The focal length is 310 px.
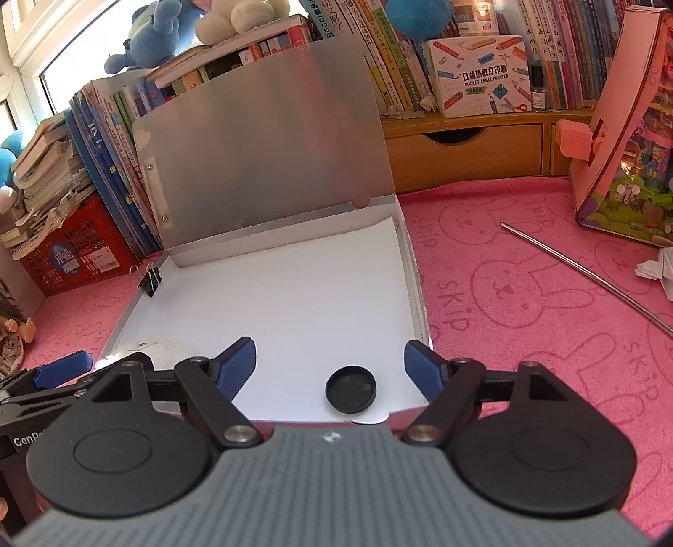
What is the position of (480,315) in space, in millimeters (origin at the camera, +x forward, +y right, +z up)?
(218, 111, -36)

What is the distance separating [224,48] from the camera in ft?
0.940

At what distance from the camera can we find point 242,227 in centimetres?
36.8

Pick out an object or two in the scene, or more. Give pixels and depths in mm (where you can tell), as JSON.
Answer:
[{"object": "small round black cap", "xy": [351, 391], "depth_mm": 191}, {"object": "pink toy box", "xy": [622, 139]}, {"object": "metal straw", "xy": [589, 274], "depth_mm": 203}]

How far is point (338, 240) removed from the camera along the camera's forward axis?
1.076ft

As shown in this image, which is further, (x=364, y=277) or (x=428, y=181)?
(x=428, y=181)

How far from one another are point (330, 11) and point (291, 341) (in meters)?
0.363

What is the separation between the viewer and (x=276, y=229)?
1.117 feet

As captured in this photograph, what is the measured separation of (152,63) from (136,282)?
12.77 inches

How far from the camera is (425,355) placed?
0.349ft

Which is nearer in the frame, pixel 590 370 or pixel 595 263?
pixel 590 370

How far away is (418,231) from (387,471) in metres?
0.288

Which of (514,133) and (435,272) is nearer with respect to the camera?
(435,272)

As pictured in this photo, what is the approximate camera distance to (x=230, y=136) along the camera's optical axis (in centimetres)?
32.7

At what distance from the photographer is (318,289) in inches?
11.01

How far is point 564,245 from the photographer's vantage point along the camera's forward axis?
240 mm

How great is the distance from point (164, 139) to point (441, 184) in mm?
350

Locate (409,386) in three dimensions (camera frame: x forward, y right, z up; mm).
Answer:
(188, 49, -76)
